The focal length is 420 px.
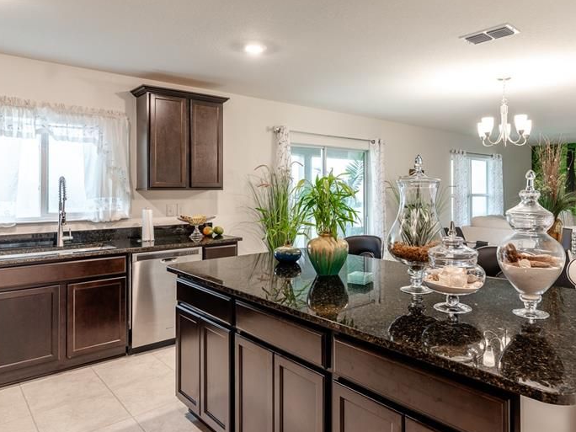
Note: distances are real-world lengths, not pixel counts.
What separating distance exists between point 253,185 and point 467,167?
15.3 ft

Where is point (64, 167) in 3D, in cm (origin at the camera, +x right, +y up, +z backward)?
(-191, 43, -395)

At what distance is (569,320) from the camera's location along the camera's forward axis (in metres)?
1.37

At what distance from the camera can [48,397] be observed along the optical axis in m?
3.12

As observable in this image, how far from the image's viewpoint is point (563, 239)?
4.43 metres

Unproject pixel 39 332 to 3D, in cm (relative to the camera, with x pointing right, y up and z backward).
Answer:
(-178, -83, -337)

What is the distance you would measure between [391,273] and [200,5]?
1.91 meters

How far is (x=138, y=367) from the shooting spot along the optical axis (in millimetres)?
3534

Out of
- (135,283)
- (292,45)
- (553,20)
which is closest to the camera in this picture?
(553,20)

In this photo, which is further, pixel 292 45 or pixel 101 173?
pixel 101 173

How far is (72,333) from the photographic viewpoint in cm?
348

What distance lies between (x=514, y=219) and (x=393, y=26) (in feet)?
5.82

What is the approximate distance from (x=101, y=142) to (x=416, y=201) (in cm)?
329

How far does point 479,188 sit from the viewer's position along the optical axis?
8.05 meters

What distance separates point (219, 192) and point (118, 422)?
2525 millimetres

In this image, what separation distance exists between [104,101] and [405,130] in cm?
442

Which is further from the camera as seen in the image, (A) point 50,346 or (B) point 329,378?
(A) point 50,346

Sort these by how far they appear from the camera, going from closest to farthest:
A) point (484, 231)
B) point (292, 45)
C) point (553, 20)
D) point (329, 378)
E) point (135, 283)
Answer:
point (329, 378)
point (553, 20)
point (292, 45)
point (135, 283)
point (484, 231)

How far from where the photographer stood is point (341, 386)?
1.52m

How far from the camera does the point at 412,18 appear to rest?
2537 mm

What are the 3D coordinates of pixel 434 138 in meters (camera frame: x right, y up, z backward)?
(2.56, 1.36, -7.09)

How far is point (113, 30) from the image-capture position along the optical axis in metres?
2.99

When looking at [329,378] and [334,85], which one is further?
[334,85]
